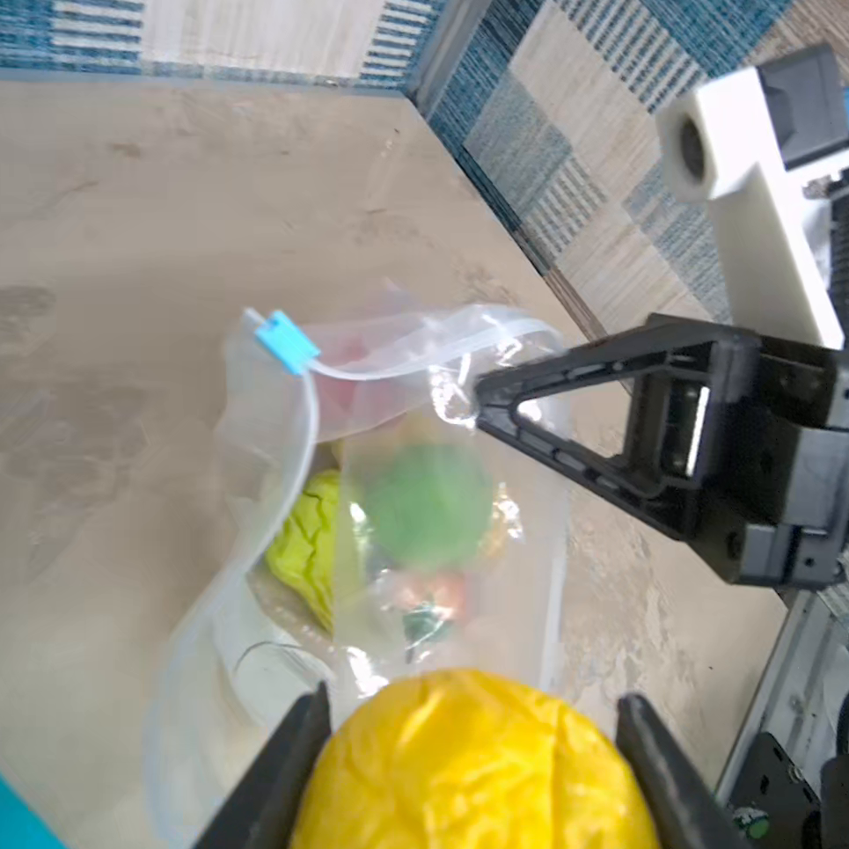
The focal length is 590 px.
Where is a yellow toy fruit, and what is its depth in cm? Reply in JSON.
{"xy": [474, 825], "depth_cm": 6.3}
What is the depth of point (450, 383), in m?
0.191
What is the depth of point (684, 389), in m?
0.189
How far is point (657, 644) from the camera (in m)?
0.491
